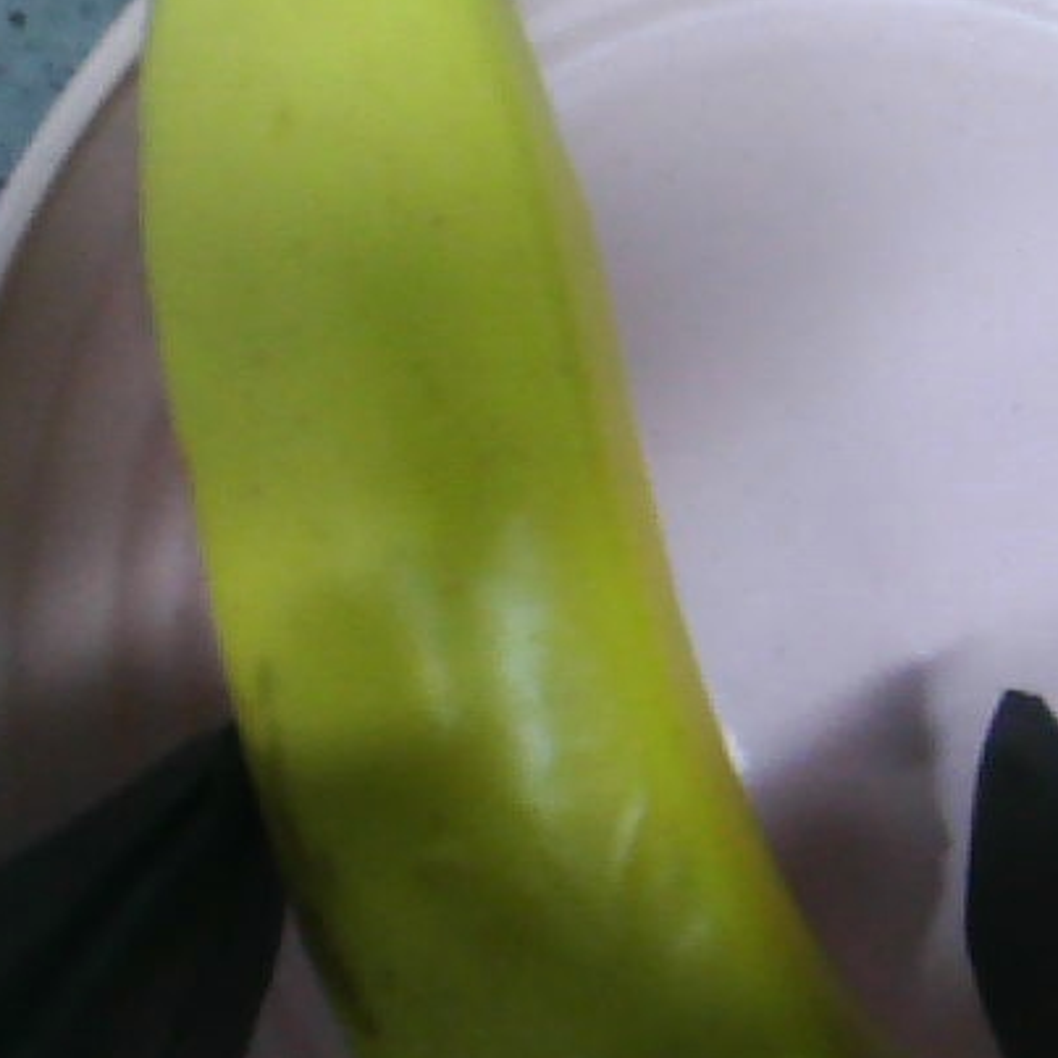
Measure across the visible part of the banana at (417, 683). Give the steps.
True size ≈ 3.4 cm
Edges: (250, 756), (667, 576)
Apparent size = √((667 - 250)² + (756 - 576)²) = 454 px
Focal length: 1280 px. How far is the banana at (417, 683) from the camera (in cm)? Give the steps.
Distance = focal length · true size / apparent size = 1280 · 3.4 / 454 = 9.6 cm
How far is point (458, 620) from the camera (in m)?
0.09
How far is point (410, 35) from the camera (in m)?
0.10
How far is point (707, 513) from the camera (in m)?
0.14
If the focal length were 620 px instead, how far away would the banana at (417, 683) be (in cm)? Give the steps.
Distance = focal length · true size / apparent size = 620 · 3.4 / 454 = 4.6 cm
